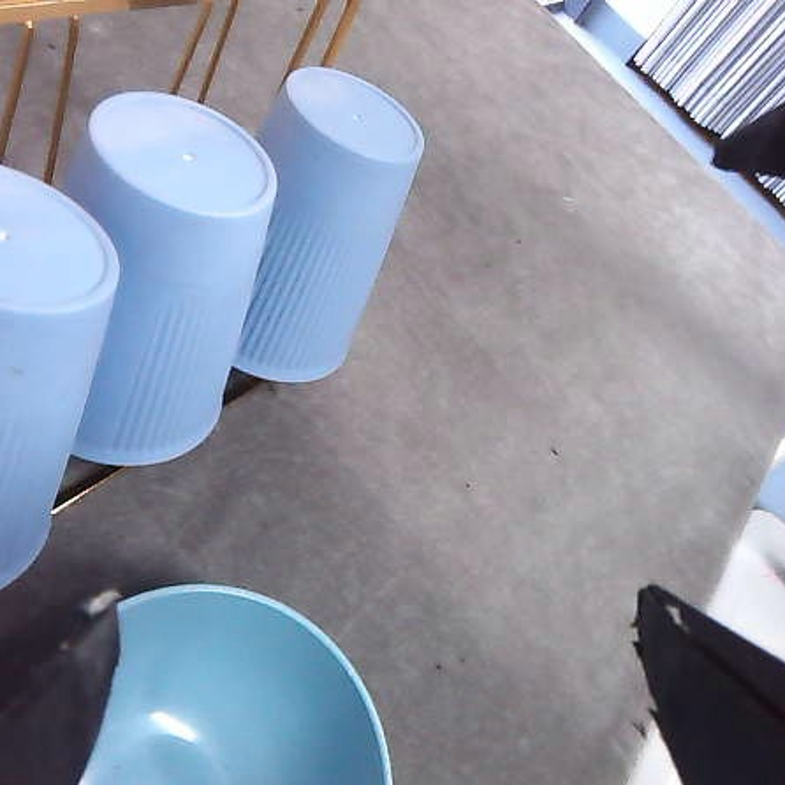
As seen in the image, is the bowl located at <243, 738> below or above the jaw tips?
Below.
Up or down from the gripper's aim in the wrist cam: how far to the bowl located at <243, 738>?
Down 5.4 inches.
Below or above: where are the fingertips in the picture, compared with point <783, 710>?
Above.
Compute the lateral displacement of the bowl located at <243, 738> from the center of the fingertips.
Left 2.0 inches.
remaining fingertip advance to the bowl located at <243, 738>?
About 5.0 inches.
